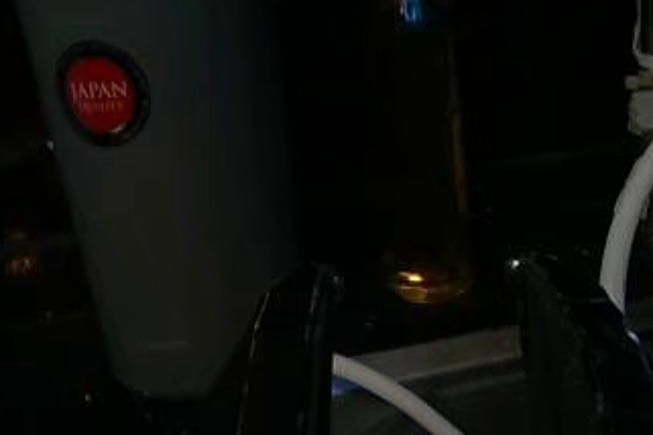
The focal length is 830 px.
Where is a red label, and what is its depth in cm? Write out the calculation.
Location: (102, 92)
Endpoints: (101, 55), (101, 135)
Size in the image = 135 - 55 = 80 px
Actual size: about 3.5 cm
Depth = focal length * actual size / size in the image = 830 * 3.5 / 80 = 36.3 cm
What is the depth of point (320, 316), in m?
0.09
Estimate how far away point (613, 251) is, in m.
0.35
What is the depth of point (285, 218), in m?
0.42
